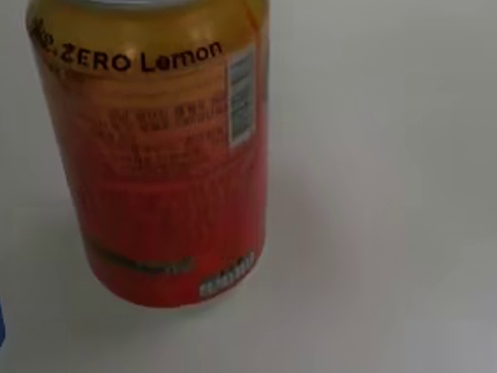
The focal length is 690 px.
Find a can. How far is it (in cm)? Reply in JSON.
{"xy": [154, 56], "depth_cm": 16.3}
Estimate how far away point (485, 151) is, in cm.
29.6
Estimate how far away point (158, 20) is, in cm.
16.2
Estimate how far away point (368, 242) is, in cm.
25.6
